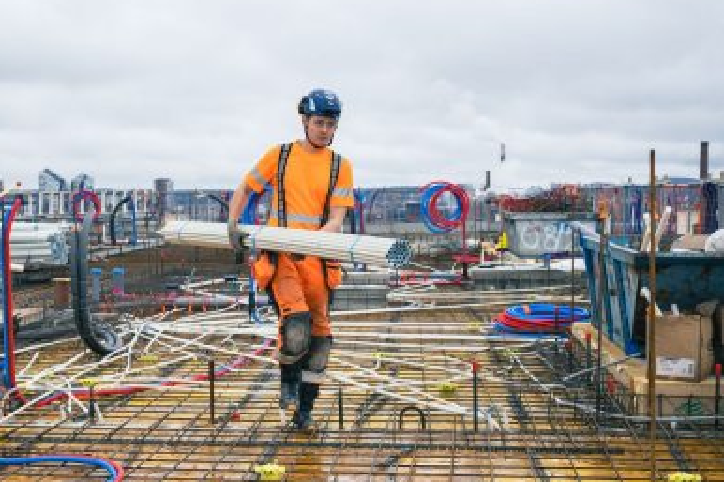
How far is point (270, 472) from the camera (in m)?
4.258
